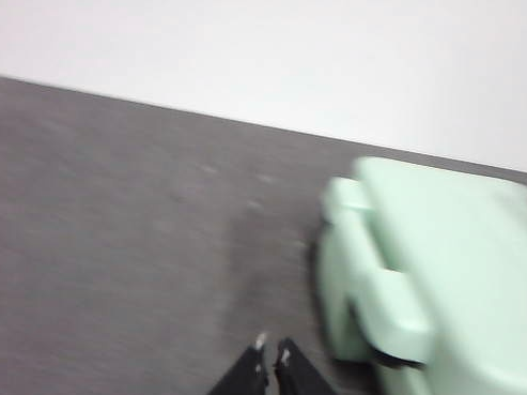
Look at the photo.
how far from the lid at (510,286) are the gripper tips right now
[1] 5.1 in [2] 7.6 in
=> 2
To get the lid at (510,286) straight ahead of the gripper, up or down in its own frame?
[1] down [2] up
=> 1
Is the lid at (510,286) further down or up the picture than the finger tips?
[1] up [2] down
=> 1
